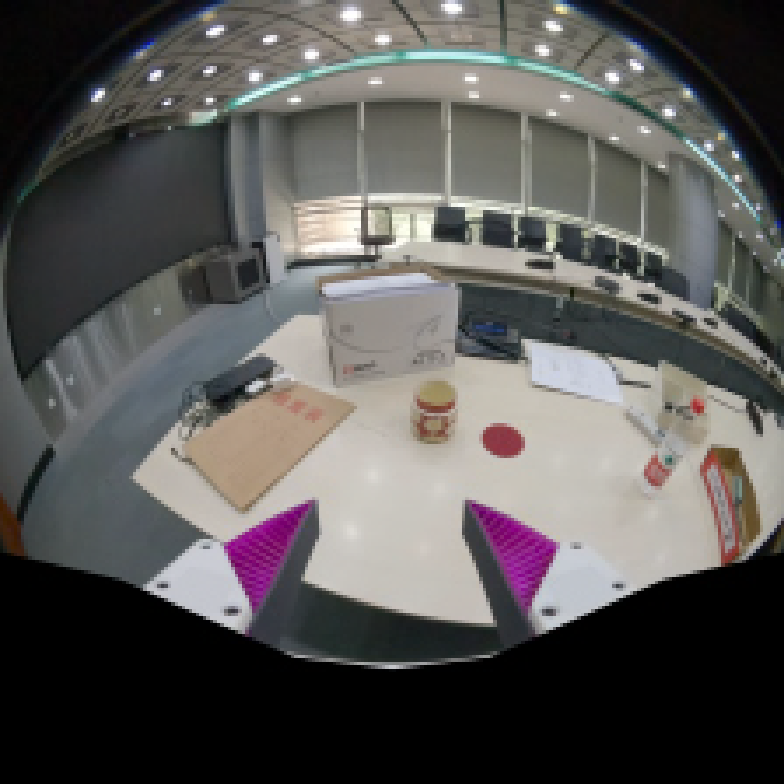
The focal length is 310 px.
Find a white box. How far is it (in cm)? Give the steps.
Location: (390, 323)
Edges: (323, 333), (458, 311)
Span in the image = √((458 − 323)² + (333 − 311)²) = 137 px
Physical span ≈ 31.9 cm
Depth = focal length × physical span ÷ span in the image = 310 × 31.9 ÷ 137 = 72.2 cm
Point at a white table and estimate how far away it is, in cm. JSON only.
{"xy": [369, 491], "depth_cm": 50.0}
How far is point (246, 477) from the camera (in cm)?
50.3
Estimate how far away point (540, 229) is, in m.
4.01
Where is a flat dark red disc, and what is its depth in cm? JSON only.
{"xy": [502, 442], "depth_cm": 58.3}
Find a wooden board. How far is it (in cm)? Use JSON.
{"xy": [267, 442], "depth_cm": 58.1}
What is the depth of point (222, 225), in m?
3.27
